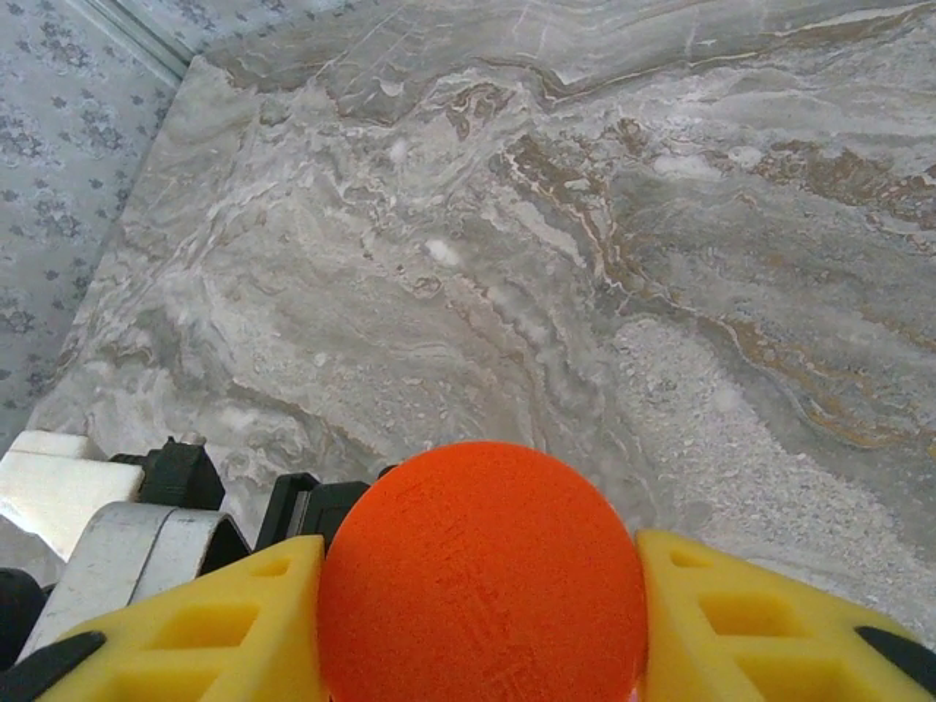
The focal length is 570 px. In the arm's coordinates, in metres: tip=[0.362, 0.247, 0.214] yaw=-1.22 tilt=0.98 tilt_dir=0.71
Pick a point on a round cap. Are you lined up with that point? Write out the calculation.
Round cap: at (483, 563)
Spot straight below the gripper: (476, 567)
Error right in the picture ≈ 0.008 m
Error up in the picture ≈ -0.001 m
Picture right, in the arm's axes = (cos(yaw), sin(yaw)) = (cos(-1.22), sin(-1.22)) = (0.344, -0.939)
Picture up, in the arm's axes = (-sin(yaw), cos(yaw)) = (0.939, 0.344)
Move = error right × picture right + error up × picture up = 0.008 × (0.344, -0.939) + (-0.001) × (0.939, 0.344) = (0.002, -0.008) m
Target = tip + move = (0.362, 0.247) + (0.002, -0.008) = (0.364, 0.239) m
Distance to move = √(0.002² + (-0.008)²) = 0.008 m
Lined up (within 0.02 m)? 0.008 < 0.02, so yes
